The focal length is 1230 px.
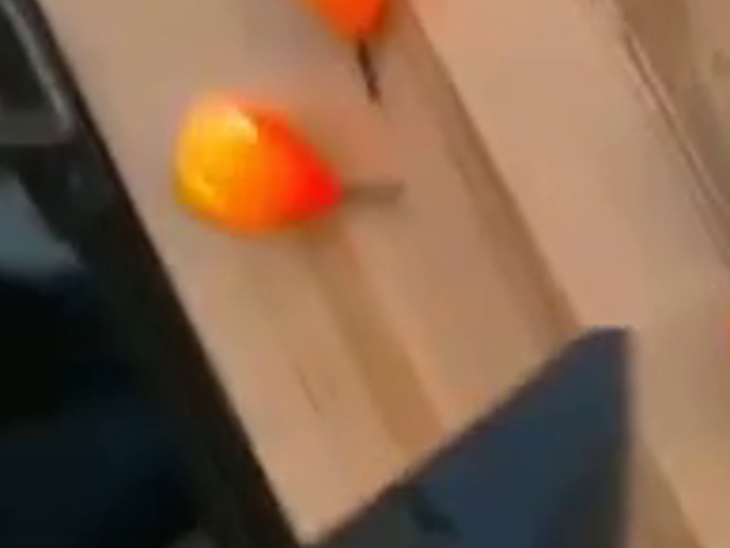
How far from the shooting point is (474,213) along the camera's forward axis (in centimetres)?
29.2

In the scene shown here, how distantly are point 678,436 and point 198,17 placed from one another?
160 mm

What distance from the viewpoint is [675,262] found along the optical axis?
268 mm

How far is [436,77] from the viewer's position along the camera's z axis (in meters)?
0.29

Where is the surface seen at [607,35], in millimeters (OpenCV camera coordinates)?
(54, -54, 271)

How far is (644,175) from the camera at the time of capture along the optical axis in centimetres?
27.0

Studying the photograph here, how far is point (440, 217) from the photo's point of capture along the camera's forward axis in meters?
0.30

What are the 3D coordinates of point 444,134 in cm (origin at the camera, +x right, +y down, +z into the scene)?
(1.9, -3.3, 29.4)

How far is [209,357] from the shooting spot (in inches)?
13.10

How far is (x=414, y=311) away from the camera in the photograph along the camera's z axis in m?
0.30

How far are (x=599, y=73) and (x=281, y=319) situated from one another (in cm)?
10.2

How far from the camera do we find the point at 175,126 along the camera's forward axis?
0.33 meters

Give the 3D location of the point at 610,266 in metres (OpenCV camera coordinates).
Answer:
(0.055, -0.001, 0.276)

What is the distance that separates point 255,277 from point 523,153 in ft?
0.26

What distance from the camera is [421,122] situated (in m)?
0.30

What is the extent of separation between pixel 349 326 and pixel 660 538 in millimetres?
91

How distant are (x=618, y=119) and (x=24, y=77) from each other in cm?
15.0
